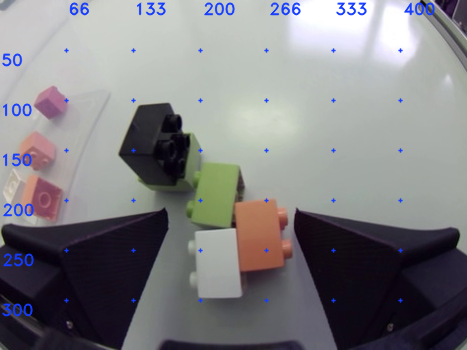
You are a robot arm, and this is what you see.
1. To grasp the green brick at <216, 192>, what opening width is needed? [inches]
0.8 in
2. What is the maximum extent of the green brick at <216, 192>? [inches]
1.2 in
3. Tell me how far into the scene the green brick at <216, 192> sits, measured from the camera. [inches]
4.1 in
